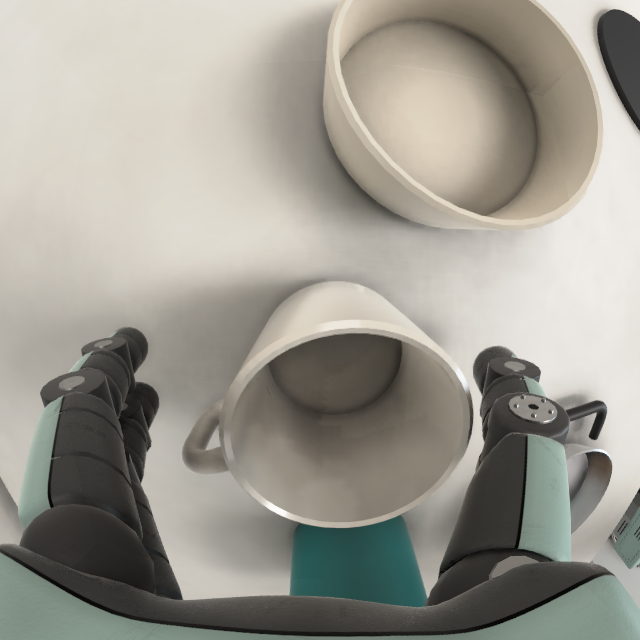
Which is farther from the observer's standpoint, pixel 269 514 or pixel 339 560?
pixel 269 514

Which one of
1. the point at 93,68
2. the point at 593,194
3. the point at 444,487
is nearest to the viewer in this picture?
the point at 93,68

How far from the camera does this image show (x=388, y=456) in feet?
0.484

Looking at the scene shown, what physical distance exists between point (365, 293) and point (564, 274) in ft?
0.501

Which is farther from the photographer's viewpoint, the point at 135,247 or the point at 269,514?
the point at 269,514

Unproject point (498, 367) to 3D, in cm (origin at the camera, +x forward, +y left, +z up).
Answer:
(12.3, -7.4, -2.0)

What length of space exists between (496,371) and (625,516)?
87.0 centimetres

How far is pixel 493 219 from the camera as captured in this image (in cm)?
11.5

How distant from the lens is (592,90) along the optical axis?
0.096 metres

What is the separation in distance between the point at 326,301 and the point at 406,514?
0.693ft

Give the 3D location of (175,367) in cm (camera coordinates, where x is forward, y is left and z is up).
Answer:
(19.4, 9.2, -3.0)

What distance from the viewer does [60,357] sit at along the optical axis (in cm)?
19.2

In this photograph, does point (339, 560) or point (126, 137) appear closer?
point (126, 137)

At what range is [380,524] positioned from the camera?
8.18 inches

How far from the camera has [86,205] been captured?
165 millimetres

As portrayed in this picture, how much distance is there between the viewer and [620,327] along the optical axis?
19.4 cm

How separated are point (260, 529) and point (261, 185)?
10.18 inches

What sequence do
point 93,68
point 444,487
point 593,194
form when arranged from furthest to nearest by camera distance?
point 444,487 > point 593,194 > point 93,68

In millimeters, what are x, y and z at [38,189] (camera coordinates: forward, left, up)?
(159, 198, 92)

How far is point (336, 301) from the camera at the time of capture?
0.400 ft

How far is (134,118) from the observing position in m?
0.152

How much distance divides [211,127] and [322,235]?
90 millimetres

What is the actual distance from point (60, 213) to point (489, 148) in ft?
0.900
